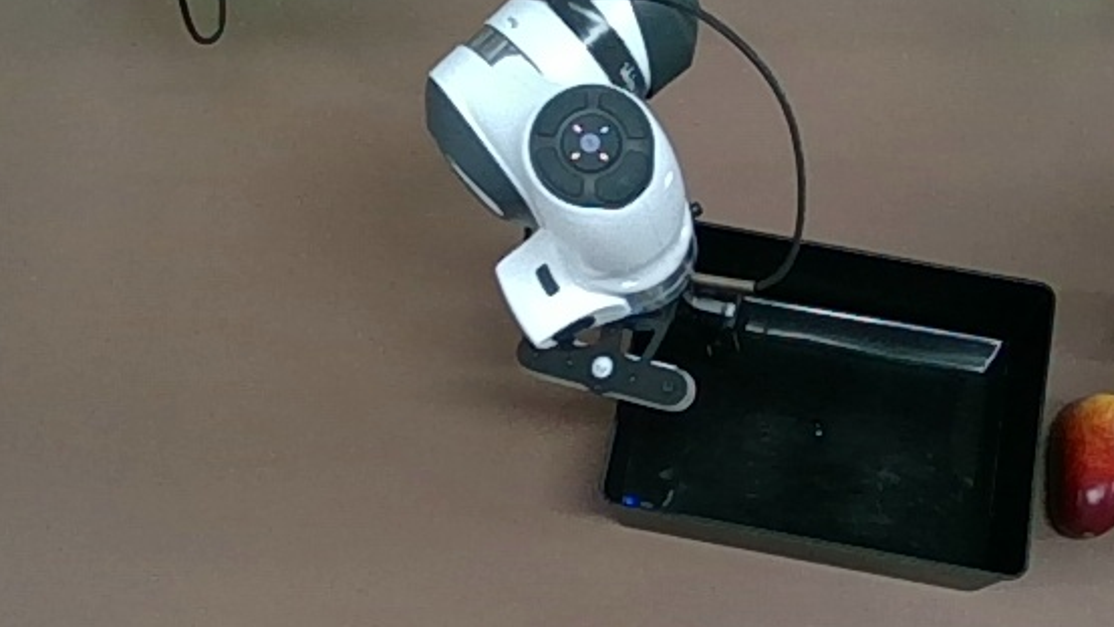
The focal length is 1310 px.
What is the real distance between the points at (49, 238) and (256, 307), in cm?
20.0
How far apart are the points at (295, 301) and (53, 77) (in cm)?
32.9
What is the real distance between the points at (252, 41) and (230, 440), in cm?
39.1
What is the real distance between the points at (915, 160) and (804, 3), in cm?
19.0
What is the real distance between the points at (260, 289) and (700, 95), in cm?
43.3
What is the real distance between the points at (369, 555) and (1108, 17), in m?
0.836
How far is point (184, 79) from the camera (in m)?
1.212
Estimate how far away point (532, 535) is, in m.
1.075
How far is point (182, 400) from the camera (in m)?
1.114
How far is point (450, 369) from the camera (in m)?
1.130
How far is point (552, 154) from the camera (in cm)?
70.7
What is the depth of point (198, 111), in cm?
120.1
